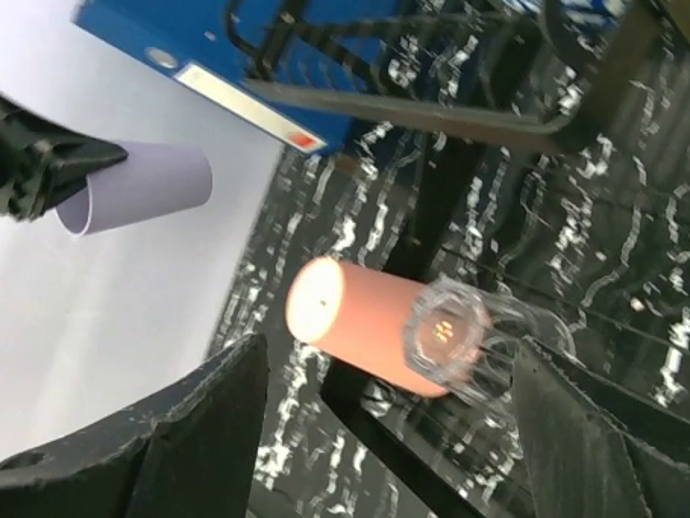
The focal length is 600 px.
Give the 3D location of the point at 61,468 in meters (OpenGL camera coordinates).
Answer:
(-0.033, -0.025, -0.072)

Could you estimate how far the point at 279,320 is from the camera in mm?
730

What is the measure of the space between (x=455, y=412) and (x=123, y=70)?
60.5 centimetres

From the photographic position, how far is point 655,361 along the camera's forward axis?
1.193ft

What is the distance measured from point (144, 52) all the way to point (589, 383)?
66.2 cm

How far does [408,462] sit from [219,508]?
36.3 cm

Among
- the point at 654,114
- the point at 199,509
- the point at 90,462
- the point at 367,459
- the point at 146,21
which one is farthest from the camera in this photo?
the point at 146,21

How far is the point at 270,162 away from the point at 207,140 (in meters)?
0.101

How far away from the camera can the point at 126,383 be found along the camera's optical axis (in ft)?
2.661

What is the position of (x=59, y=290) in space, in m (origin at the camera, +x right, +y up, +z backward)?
(-0.351, -0.039, -0.758)

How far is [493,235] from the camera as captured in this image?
20.07 inches

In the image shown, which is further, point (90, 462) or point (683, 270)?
point (683, 270)

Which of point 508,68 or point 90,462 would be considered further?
point 508,68

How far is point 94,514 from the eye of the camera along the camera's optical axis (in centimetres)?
6.6

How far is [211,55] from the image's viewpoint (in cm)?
65.9

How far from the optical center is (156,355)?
83.0 cm

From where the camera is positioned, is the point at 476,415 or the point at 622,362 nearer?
the point at 622,362

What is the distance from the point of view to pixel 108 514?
0.069 metres

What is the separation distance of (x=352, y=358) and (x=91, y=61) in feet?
1.848

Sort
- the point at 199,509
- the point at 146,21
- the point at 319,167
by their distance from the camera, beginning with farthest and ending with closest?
the point at 319,167, the point at 146,21, the point at 199,509

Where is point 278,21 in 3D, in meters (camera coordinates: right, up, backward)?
(-0.042, 0.150, -0.382)

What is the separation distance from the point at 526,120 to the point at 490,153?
37.9 cm

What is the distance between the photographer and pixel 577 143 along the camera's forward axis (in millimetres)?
179
